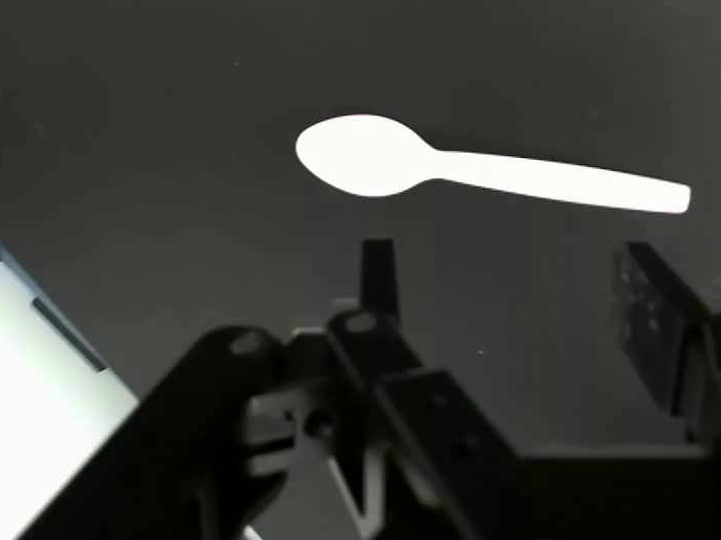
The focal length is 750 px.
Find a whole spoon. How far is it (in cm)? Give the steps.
Pixel: (562, 179)
Edge pixels: (294, 150), (657, 178)
Apparent size = √((657 - 294)² + (178 - 150)²) = 364 px
True size ≈ 14.3 cm
Depth = focal length × true size / apparent size = 750 × 14.3 / 364 = 29.5 cm
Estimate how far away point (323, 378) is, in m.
0.118
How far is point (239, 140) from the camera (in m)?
0.323
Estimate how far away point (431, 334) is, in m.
0.331
